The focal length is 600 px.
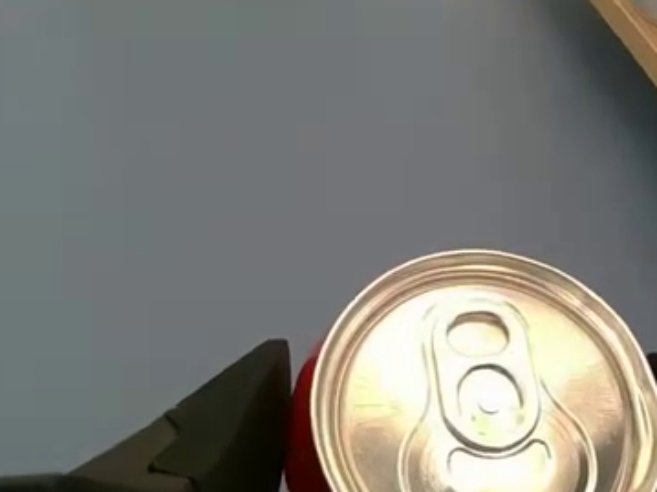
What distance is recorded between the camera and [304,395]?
0.09 metres

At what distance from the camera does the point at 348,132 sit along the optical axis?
30.0 cm

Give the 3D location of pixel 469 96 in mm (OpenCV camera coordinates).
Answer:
(74, -78, 309)

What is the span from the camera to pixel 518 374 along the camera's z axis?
8.4cm

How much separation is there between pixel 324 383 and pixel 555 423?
0.112ft

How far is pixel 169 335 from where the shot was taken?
0.24m

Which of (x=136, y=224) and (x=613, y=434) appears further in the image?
(x=136, y=224)

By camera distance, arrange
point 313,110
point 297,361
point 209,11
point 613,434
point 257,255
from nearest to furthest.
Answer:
point 613,434 → point 297,361 → point 257,255 → point 313,110 → point 209,11

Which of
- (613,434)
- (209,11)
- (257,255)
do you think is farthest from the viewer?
(209,11)

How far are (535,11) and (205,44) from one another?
0.19m

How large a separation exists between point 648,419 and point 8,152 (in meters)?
0.31

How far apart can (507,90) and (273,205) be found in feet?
0.46

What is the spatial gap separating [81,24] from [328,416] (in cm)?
34.4

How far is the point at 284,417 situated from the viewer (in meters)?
0.09

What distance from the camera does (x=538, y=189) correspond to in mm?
270

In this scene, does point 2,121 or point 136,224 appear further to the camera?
point 2,121

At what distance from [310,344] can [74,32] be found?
240 mm

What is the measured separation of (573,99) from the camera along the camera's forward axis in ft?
0.99

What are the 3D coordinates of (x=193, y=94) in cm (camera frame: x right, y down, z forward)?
(-6.7, -7.7, 32.4)

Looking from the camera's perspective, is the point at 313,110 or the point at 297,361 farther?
the point at 313,110

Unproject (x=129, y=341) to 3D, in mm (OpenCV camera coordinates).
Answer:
(-76, 38, 244)

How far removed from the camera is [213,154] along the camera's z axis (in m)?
0.30

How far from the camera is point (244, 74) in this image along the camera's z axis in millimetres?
331
